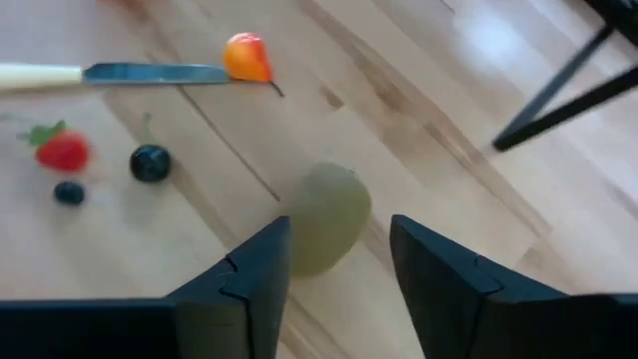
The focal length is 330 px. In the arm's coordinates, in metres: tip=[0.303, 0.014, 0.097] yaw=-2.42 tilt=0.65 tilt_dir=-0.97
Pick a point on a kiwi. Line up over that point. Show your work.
Kiwi: at (326, 218)
Where the gripper would land: (321, 250)
Gap right in the image ≈ 0.002 m
Gap up in the image ≈ 0.017 m
Image right, in the arm's axes = (cos(yaw), sin(yaw)) = (cos(-2.42), sin(-2.42)) = (-0.751, -0.661)
Image up, in the arm's axes = (-sin(yaw), cos(yaw)) = (0.661, -0.751)
Move = gap right × image right + gap up × image up = 0.002 × (-0.751, -0.661) + 0.017 × (0.661, -0.751) = (0.010, -0.014) m
Target = tip + move = (0.303, 0.014) + (0.010, -0.014) = (0.313, 0.000) m
Distance to move = √(0.010² + (-0.014)²) = 0.017 m
Lined up before moving (within 0.02 m)? 0.017 < 0.02, so yes
